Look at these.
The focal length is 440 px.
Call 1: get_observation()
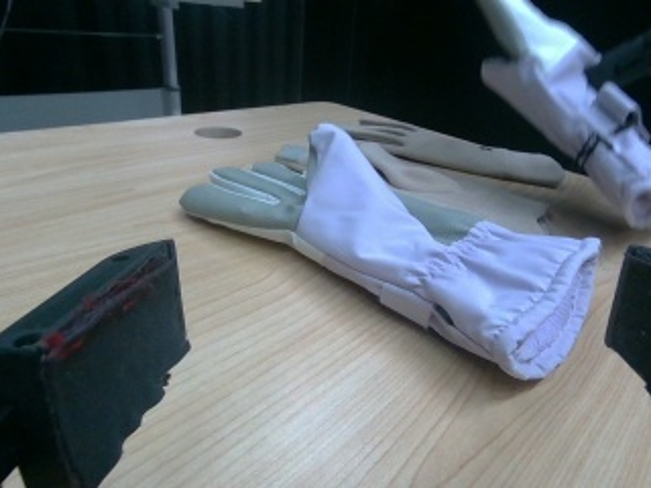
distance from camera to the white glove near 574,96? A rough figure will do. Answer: Close to 31 centimeters.
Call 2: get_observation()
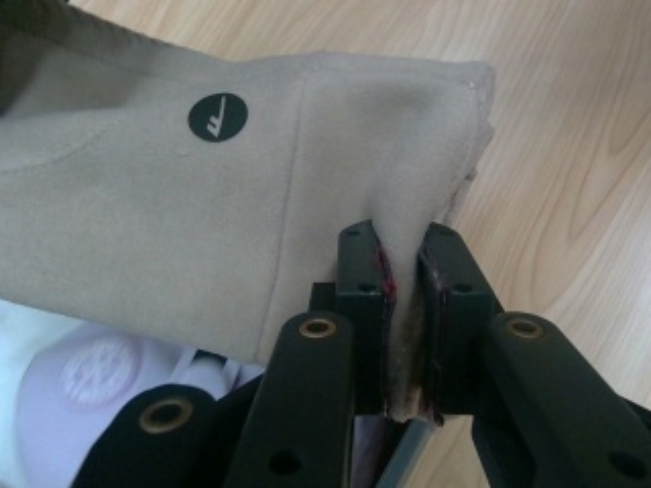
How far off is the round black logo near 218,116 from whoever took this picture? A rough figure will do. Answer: Somewhere near 15 centimeters.
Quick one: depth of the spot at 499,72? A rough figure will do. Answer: The spot at 499,72 sits about 24 centimeters away.
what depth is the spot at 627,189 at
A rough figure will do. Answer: It's roughly 20 centimeters from the lens.
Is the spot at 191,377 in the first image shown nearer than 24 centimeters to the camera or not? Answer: Yep.
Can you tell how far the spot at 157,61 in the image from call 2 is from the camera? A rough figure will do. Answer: It's roughly 17 centimeters from the lens.
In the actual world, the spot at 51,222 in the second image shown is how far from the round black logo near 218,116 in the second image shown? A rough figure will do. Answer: 6 centimeters
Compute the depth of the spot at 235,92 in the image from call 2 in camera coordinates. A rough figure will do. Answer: Approximately 15 centimeters.
